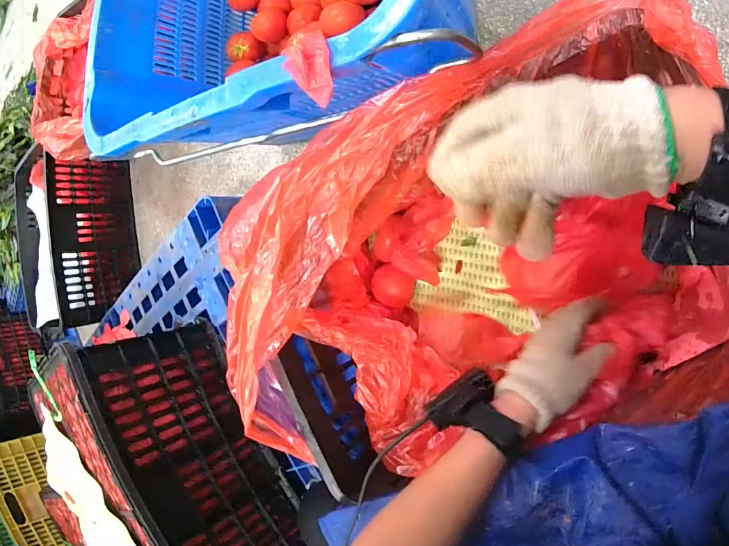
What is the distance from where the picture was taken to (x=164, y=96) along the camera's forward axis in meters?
0.526

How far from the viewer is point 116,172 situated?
993mm

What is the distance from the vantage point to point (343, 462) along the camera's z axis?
0.456 metres

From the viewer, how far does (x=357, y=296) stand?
56.5 cm

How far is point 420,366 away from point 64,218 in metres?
0.904

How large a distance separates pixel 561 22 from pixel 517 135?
0.651ft

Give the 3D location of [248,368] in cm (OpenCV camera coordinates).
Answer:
(-12.0, 10.2, 43.0)

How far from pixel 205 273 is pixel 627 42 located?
0.653 m

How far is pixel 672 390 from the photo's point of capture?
12.51 inches

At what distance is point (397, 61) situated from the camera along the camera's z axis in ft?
1.065

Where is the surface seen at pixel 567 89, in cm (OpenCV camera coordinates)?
(9.8, -8.5, 17.3)

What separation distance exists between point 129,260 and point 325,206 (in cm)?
82.5

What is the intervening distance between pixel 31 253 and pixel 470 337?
3.958 feet

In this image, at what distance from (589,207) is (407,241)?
0.215 metres

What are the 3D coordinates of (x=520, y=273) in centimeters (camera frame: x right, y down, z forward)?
(16.0, 0.3, 42.1)

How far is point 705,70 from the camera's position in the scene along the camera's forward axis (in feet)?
0.684

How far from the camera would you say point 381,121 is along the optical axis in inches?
13.23

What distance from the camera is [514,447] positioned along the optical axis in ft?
1.071
